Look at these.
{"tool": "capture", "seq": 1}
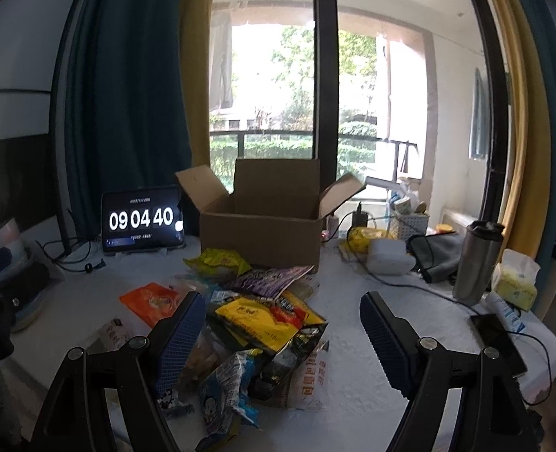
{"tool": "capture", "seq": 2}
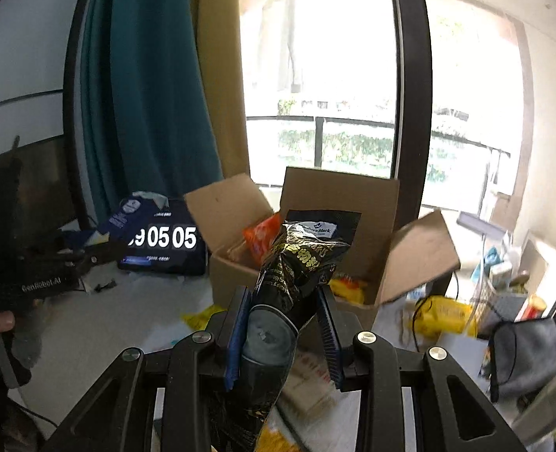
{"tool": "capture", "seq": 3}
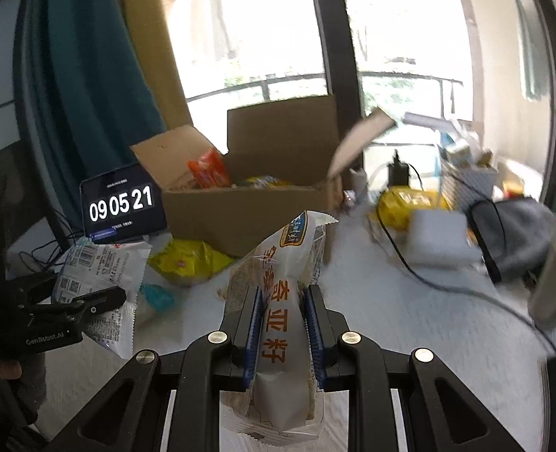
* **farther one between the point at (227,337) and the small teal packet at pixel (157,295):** the small teal packet at pixel (157,295)
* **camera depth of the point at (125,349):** 16.3 centimetres
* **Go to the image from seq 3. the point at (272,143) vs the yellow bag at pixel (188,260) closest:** the yellow bag at pixel (188,260)
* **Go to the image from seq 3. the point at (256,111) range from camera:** 51.4 centimetres
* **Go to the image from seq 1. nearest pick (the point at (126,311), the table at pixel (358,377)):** the table at pixel (358,377)
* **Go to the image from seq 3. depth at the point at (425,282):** 27.9 centimetres
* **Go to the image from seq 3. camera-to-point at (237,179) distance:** 57.0 centimetres
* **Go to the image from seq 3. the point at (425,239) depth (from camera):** 24.9 centimetres
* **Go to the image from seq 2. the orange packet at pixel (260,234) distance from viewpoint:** 43.6 centimetres
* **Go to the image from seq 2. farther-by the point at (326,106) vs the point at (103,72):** 127.7 centimetres
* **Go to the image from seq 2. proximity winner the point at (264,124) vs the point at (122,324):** the point at (122,324)
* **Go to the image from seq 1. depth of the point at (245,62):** 128.9 centimetres
